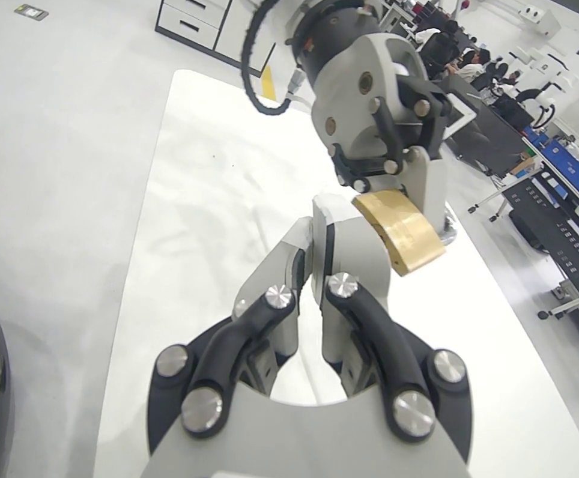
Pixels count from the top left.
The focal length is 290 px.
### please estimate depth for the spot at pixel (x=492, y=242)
7.7 feet.

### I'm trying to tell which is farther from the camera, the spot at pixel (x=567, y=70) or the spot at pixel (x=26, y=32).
It's the spot at pixel (x=567, y=70).

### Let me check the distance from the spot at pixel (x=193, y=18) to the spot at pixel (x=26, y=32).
About 3.4 feet, straight-line.

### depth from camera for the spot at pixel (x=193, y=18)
Somewhere near 6.2 feet.

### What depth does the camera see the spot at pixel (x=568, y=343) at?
I'd estimate 6.3 feet.

